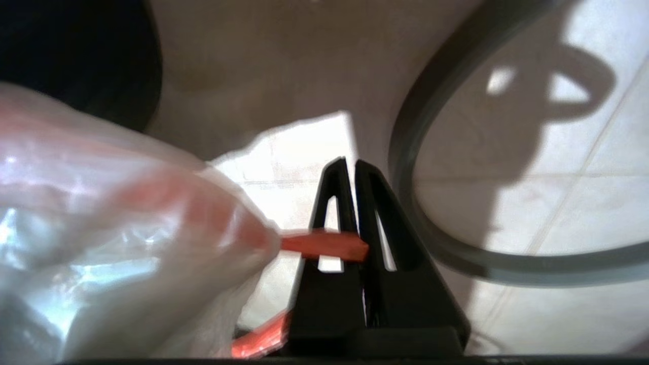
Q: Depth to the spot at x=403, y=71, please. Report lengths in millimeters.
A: Approximately 168 millimeters.
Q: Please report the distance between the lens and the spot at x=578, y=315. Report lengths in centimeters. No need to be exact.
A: Roughly 35 centimeters.
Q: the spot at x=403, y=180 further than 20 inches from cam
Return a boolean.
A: false
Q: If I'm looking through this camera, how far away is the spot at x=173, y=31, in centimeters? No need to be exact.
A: The spot at x=173, y=31 sits about 16 centimeters away.
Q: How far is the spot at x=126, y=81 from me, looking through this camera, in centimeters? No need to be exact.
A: 16 centimeters, roughly.
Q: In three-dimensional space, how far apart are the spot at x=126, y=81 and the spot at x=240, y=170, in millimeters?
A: Roughly 93 millimeters.
